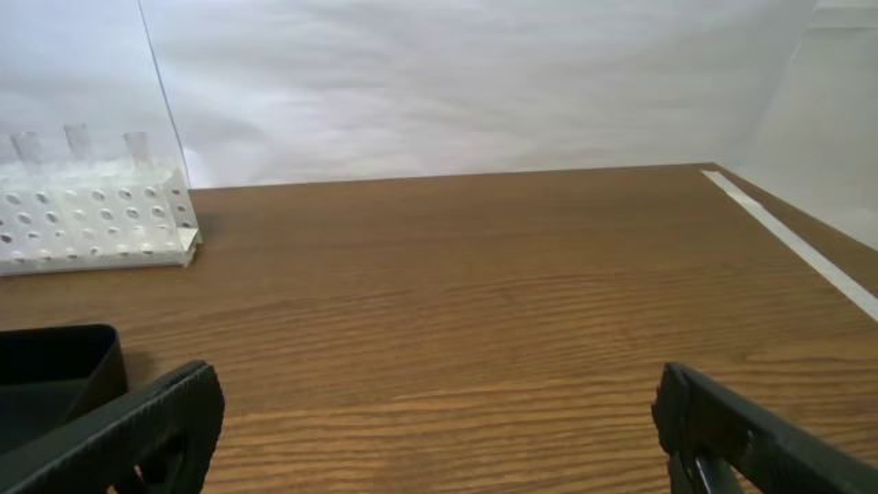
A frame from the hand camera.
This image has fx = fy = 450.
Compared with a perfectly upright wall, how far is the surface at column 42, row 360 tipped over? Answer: 2 degrees
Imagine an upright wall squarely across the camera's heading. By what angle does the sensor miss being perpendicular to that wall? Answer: 58 degrees
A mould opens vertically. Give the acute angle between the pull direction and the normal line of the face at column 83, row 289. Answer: 0 degrees
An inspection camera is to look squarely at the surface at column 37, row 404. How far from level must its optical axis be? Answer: 89 degrees
